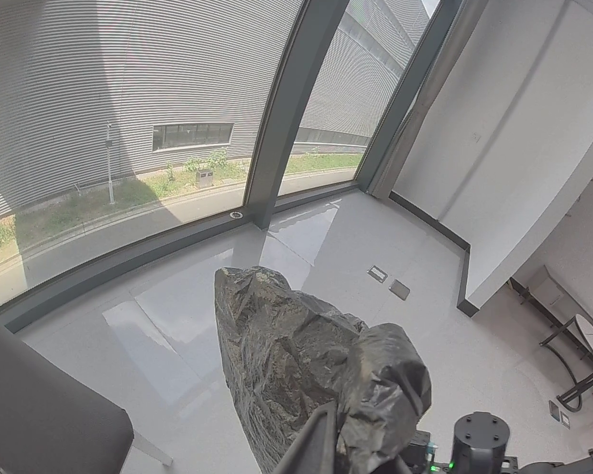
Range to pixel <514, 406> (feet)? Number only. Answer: 2.7
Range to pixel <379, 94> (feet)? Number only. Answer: 6.1
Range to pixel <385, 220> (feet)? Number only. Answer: 7.0
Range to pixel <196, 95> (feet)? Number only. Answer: 2.9
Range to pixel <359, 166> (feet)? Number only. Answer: 8.1
